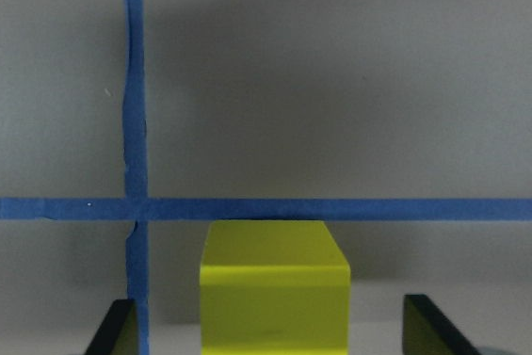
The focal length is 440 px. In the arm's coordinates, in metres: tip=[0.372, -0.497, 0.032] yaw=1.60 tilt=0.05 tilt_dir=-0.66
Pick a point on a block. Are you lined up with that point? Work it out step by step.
Block: pixel (275, 276)
Going straight down, the gripper lands at: (267, 306)
Offset right in the picture ~ 0.003 m
Offset up in the picture ~ 0.020 m
Picture right, in the arm's axes = (cos(yaw), sin(yaw)) = (cos(1.60), sin(1.60)) = (-0.029, 1.000)
Picture up, in the arm's axes = (-sin(yaw), cos(yaw)) = (-1.000, -0.029)
Move = offset right * picture right + offset up * picture up = 0.003 * (-0.029, 1.000) + 0.020 * (-1.000, -0.029) = (-0.020, 0.002) m
New position = tip + move = (0.372, -0.497) + (-0.020, 0.002) = (0.352, -0.495) m
Length of the move = sqrt((-0.020)**2 + 0.002**2) = 0.02010 m
Lined up (within 0.02 m)? 0.02010 >= 0.02, so no
